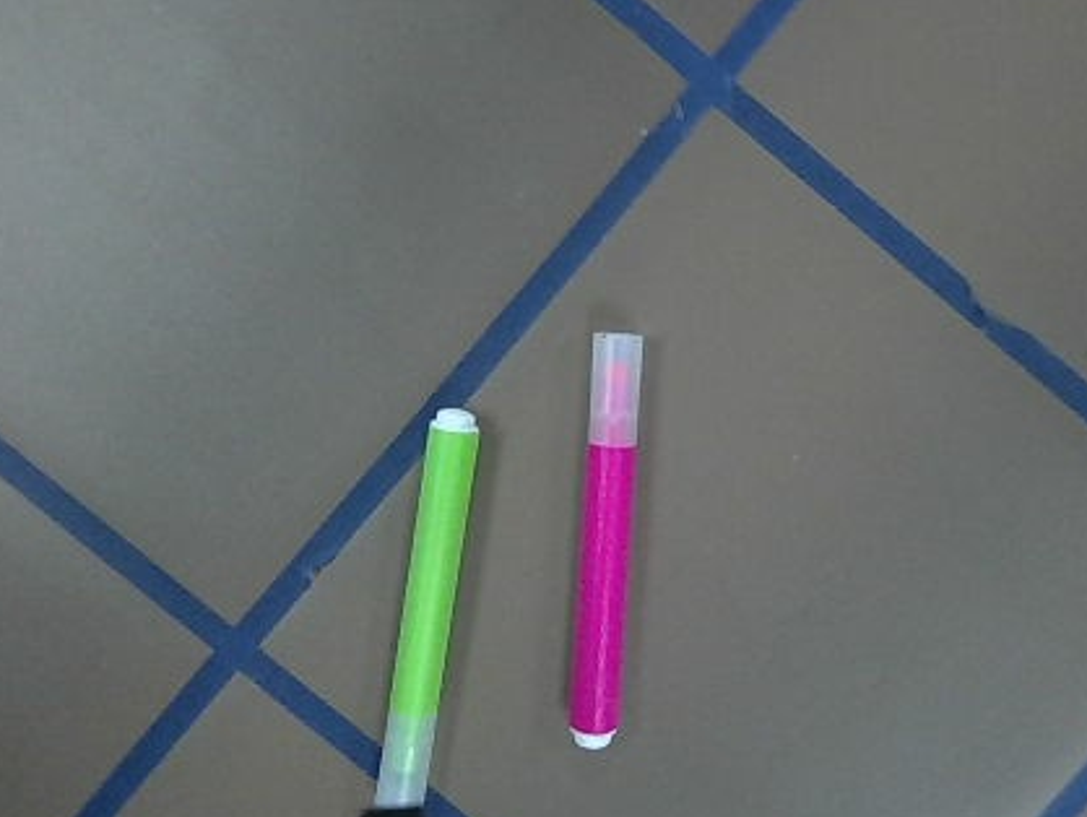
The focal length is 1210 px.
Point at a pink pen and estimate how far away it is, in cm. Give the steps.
Pixel: (617, 352)
Edge pixels: (592, 748), (618, 333)
Size in the image = √((618 - 592)² + (748 - 333)²) = 416 px
True size ≈ 13.4 cm
Distance from the camera = focal length · true size / size in the image = 1210 · 13.4 / 416 = 39.0 cm
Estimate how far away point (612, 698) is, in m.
0.39
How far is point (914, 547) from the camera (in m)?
0.39
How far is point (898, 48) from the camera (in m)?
0.38
